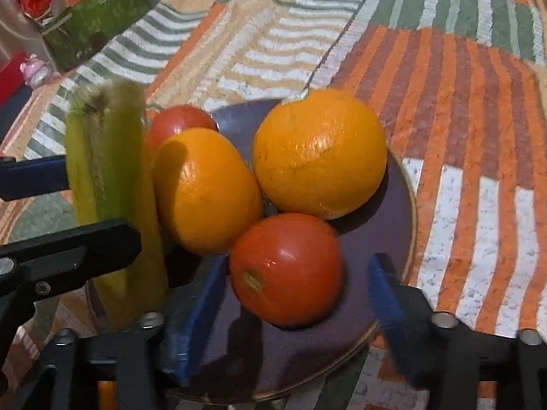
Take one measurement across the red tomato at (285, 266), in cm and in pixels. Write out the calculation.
Physical size ~ 4.5 cm
Endpoints: (279, 214), (293, 327)
Size in pixels = sqrt((293 - 279)**2 + (327 - 214)**2) = 114 px
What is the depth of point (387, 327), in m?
0.08
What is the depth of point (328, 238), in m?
0.12
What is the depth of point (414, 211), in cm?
13.7
